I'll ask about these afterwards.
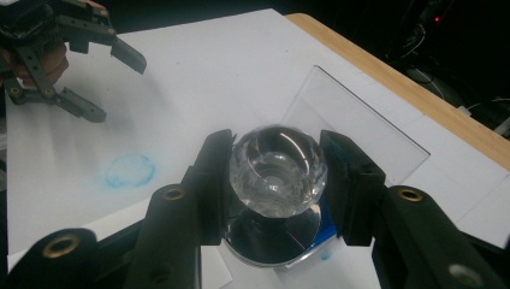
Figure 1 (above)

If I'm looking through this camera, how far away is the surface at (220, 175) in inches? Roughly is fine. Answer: It's 3 inches away.
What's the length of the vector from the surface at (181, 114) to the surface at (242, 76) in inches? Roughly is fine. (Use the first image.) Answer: Somewhere around 5 inches.
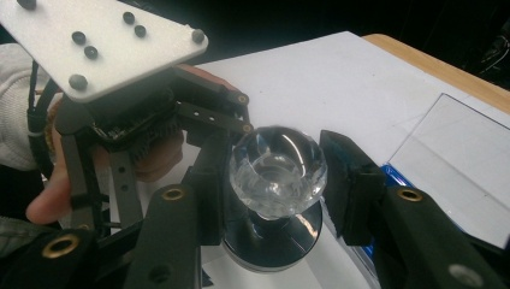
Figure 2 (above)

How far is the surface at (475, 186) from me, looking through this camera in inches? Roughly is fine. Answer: About 10 inches.
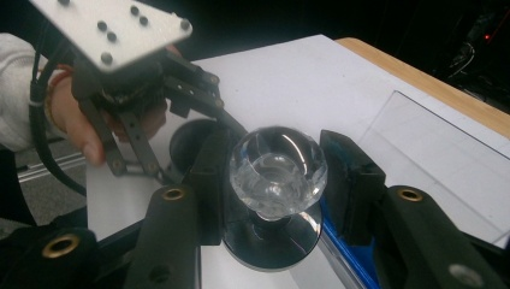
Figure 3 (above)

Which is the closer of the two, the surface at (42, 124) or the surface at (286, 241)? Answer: That would be the surface at (286, 241).
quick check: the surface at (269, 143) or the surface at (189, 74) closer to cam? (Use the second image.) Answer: That would be the surface at (269, 143).
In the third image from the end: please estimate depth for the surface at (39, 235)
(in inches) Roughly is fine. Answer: Around 9 inches.
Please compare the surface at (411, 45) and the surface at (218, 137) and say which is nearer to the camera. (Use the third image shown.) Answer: Should be the surface at (218, 137).
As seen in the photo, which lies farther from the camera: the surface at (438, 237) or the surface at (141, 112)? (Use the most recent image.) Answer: Probably the surface at (141, 112).
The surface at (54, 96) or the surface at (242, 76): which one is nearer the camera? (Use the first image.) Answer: That's the surface at (54, 96).
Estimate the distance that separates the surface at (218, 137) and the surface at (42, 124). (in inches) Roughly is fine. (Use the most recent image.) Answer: Looks like 9 inches.
